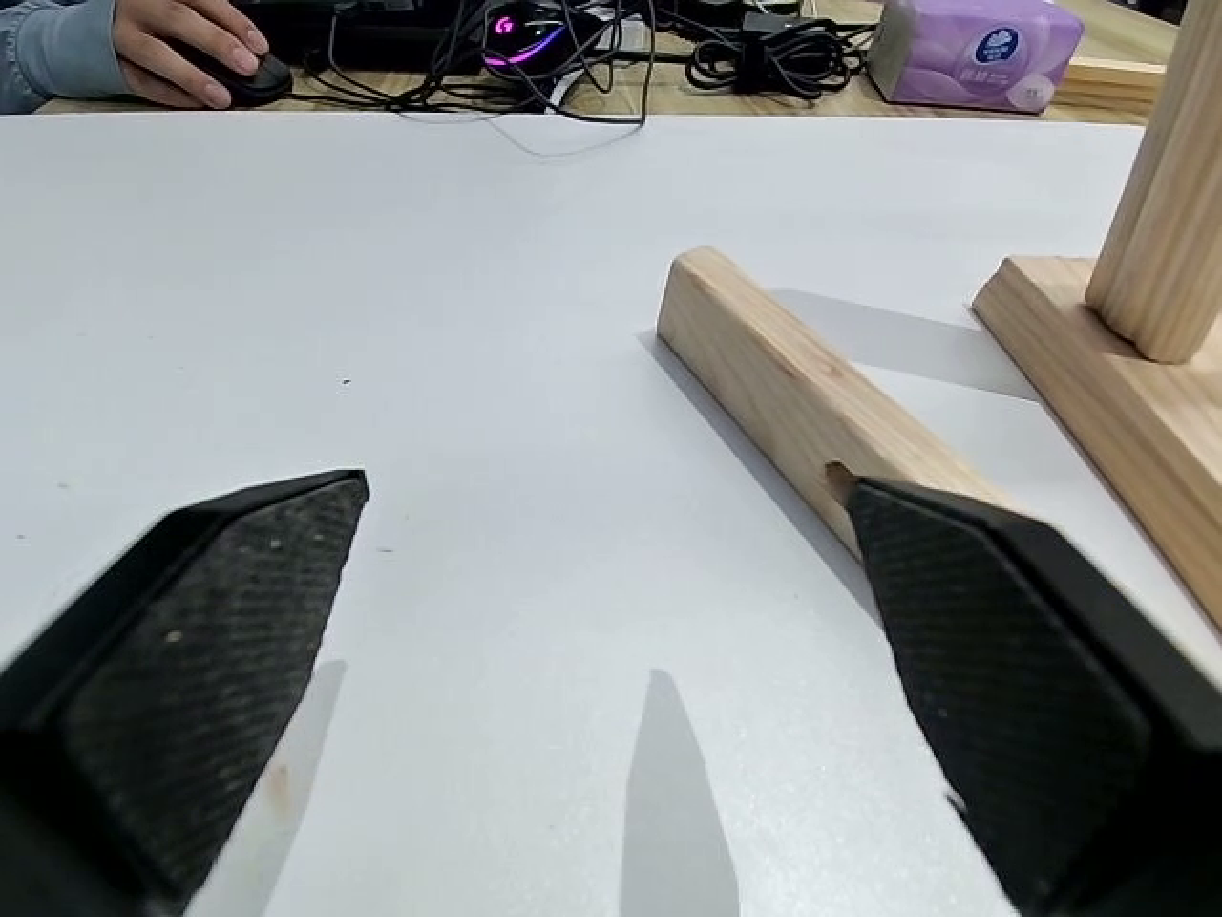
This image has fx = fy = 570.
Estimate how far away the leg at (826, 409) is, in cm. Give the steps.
Actual span ~ 3.8 cm
Edges: (777, 468), (859, 370)
Span in pixels = sqrt((859 - 777)**2 + (468 - 370)**2) = 128 px
Depth = focal length * actual span / span in pixels = 570 * 3.8 / 128 = 16.9 cm
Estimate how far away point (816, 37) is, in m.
0.465
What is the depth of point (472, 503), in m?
0.179
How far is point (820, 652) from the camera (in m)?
0.152
